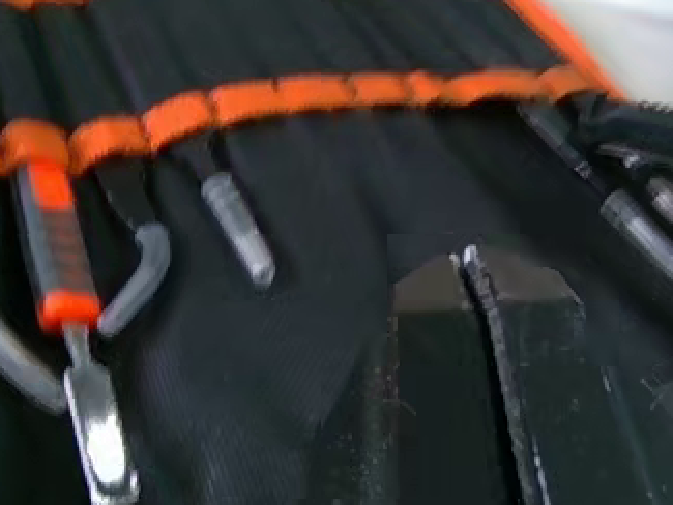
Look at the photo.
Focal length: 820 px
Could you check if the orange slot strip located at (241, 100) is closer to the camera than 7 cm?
Nope

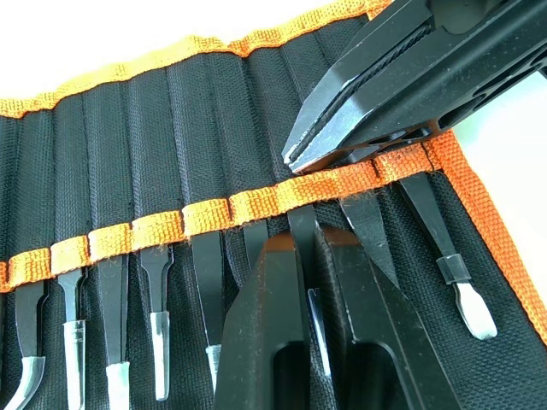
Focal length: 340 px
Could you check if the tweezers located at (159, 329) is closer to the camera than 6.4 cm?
Nope

